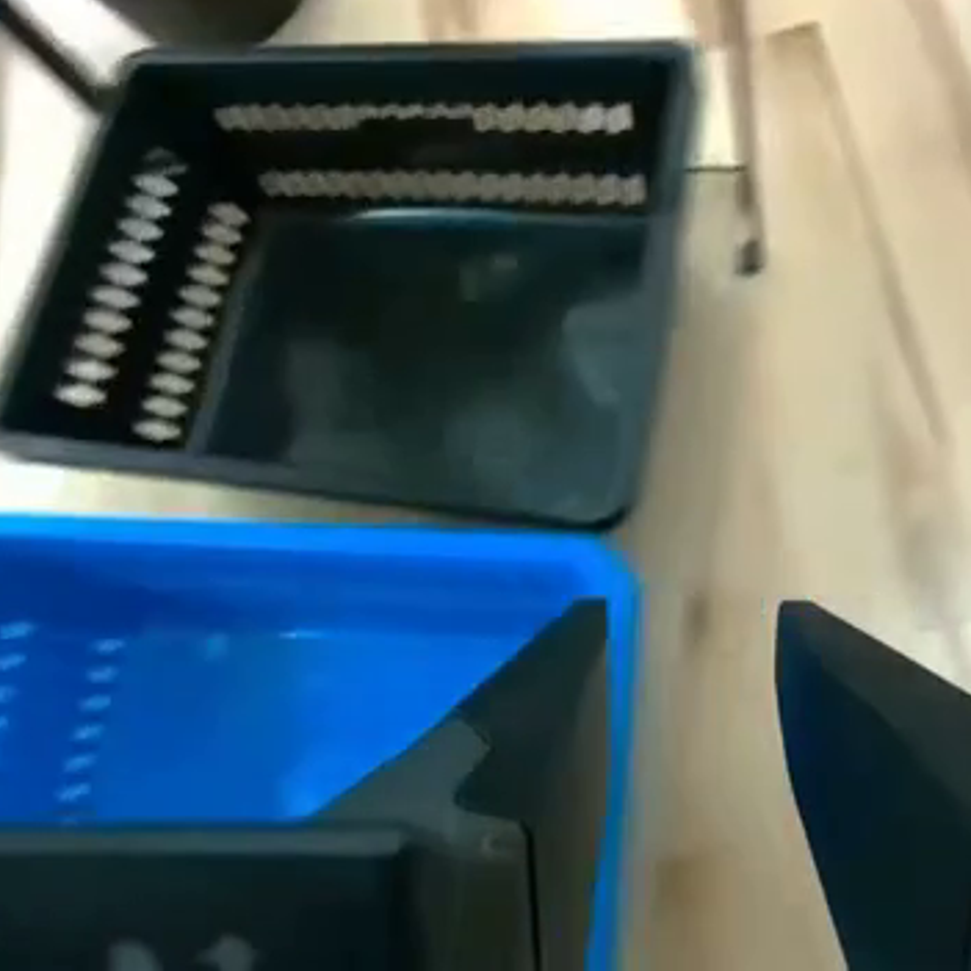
Question: In its own camera frame, must the tool tip rise or drop to point straight at the blue basket located at [136, 670]?
Answer: Down, as the camera sees it.

Question: lateral delta fingertips to the black basket located at [349, 316]
Use centimetres.
Answer: My estimate is 9.3 centimetres to the left.

Question: Estimate how far the blue basket located at [136, 670] sits to the left or right of the gripper tips. Use centimetres.
Answer: 14.5 centimetres to the left or so.

Question: What is the forward (approach-axis) distance from the jaw tips to the black basket located at [349, 316] (centimetres)?
Answer: The black basket located at [349, 316] is 18.4 centimetres ahead.

Question: How much do I need to move up or down, in my own frame, to center the gripper on the black basket located at [349, 316] (centimetres)?
Answer: 0.8 centimetres up.

